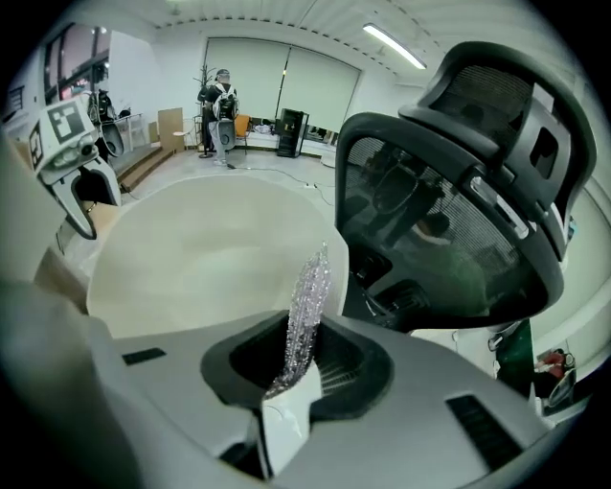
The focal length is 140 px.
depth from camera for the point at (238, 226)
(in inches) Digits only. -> 9.6
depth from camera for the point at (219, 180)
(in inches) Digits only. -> 8.4
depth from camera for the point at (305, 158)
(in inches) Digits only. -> 125.9
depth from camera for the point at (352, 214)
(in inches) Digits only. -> 11.9
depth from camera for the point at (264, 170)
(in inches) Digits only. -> 90.7
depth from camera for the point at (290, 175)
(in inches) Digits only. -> 92.2
